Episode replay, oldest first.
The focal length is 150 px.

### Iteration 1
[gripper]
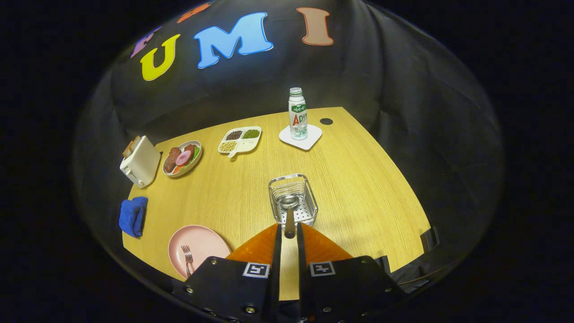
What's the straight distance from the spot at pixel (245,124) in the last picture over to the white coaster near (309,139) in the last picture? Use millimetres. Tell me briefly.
Best guess: 338 mm.

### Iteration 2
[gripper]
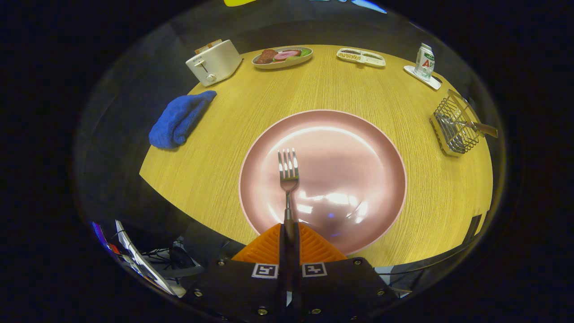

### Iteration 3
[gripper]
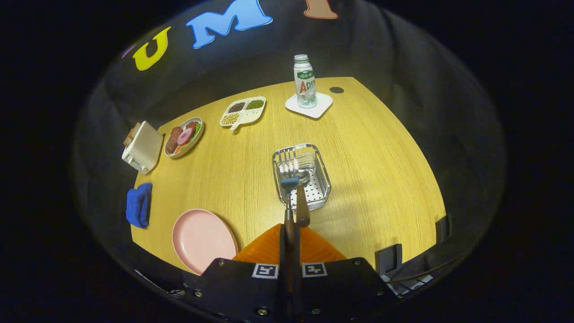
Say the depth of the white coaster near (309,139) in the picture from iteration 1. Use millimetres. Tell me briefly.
That's 472 mm.
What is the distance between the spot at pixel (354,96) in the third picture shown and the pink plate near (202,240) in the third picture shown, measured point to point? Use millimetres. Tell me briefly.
My estimate is 653 mm.
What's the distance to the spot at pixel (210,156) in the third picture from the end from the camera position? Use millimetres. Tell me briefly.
About 491 mm.
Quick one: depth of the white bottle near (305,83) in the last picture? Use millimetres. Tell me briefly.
It's about 325 mm away.
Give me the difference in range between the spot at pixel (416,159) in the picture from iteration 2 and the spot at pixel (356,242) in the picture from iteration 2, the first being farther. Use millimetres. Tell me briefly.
29 mm behind.
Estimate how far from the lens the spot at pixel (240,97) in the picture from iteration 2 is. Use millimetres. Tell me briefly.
I'd estimate 304 mm.
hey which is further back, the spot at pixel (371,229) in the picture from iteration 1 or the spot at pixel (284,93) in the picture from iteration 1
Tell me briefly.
The spot at pixel (284,93) in the picture from iteration 1, by depth.
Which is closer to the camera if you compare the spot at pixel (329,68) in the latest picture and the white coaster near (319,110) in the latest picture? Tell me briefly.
The white coaster near (319,110) in the latest picture.
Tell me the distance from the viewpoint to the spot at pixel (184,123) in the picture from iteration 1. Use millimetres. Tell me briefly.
The depth is 615 mm.
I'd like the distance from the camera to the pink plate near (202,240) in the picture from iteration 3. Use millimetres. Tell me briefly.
Approximately 245 mm.
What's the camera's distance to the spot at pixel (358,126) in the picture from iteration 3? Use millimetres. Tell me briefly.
Somewhere near 347 mm.
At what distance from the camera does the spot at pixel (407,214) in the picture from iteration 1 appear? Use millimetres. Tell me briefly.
252 mm.
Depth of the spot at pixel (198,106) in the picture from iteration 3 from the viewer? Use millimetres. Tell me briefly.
Around 598 mm.
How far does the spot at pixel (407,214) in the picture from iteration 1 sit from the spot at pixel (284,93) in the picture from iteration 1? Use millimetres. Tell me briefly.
roughly 683 mm
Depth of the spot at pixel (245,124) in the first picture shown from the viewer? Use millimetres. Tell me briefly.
Maybe 633 mm.
